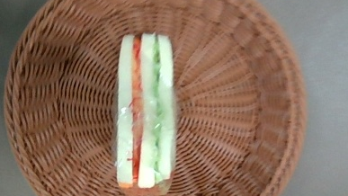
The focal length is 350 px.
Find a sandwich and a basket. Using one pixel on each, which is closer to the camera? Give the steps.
Sandwich: at (145, 111), depth ≈ 29.6 cm
Basket: at (248, 142), depth ≈ 38.3 cm
Compare the depths: 29.6 < 38.3
Closer: sandwich
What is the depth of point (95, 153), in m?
0.384
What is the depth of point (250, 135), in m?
0.381
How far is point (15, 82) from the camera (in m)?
0.328
